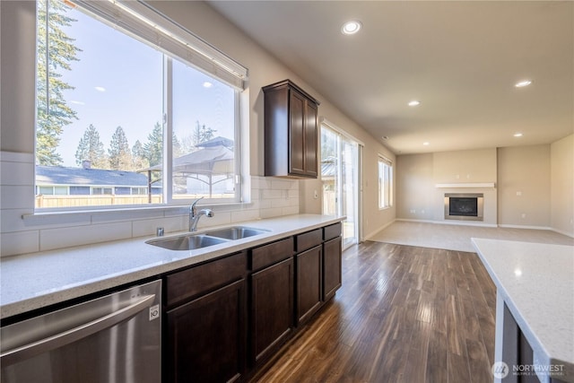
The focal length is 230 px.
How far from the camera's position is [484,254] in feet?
3.49

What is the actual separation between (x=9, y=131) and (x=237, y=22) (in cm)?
188

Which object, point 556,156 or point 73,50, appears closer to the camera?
point 73,50

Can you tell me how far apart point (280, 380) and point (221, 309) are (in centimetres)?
73

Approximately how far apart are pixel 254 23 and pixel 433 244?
5608 millimetres

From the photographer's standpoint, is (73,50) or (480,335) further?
(480,335)

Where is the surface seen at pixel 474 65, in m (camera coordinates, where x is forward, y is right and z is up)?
(2.76, 2.22, 1.50)

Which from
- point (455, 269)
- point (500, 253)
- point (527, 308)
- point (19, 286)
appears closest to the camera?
point (527, 308)

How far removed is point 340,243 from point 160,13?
8.57 feet

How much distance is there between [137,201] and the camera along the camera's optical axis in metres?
1.63

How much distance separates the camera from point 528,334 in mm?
508

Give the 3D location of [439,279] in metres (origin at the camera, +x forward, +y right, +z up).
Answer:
(3.29, 2.15, -1.24)

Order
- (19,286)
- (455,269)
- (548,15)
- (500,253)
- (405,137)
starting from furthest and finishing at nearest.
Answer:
(405,137), (455,269), (548,15), (500,253), (19,286)

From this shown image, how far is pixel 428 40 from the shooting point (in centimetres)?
234

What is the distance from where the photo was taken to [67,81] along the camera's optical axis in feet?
4.28

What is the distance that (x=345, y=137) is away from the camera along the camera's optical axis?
15.5 ft

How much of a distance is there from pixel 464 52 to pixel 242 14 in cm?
236

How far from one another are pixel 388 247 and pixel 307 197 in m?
2.84

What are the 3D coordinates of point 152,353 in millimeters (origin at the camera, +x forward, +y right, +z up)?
(964, -553, -670)

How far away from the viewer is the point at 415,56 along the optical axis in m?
2.61

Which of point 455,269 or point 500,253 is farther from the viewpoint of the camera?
point 455,269

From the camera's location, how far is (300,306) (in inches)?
78.1

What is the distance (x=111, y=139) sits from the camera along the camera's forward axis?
150cm
